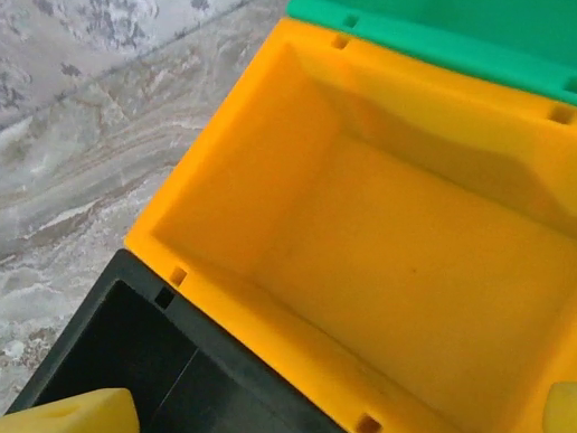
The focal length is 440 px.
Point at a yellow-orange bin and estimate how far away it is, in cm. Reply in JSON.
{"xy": [435, 243], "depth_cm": 21.6}
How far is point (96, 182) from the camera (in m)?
0.307
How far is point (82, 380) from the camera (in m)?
0.183
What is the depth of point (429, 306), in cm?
20.8
